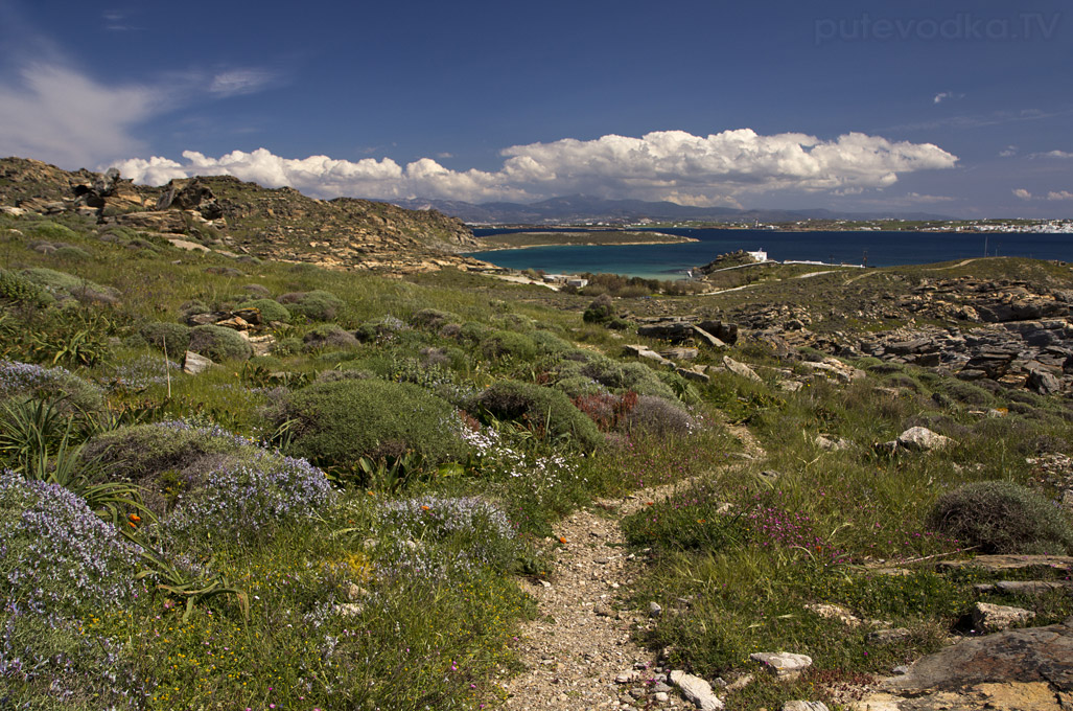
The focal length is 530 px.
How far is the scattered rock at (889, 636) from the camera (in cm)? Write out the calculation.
Edge pixels: (867, 638), (910, 632)
True span ~ 28.8 cm
Apparent span = sqrt((910 - 867)**2 + (638 - 632)**2) = 43 px
Depth = focal length * true span / apparent span = 530 * 28.8 / 43 = 355.0 cm
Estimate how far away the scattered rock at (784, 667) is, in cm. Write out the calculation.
Edge pixels: (752, 659), (812, 659)
True span ~ 36.4 cm
Apparent span = 812 - 752 = 60 px
Depth = focal length * true span / apparent span = 530 * 36.4 / 60 = 321.5 cm
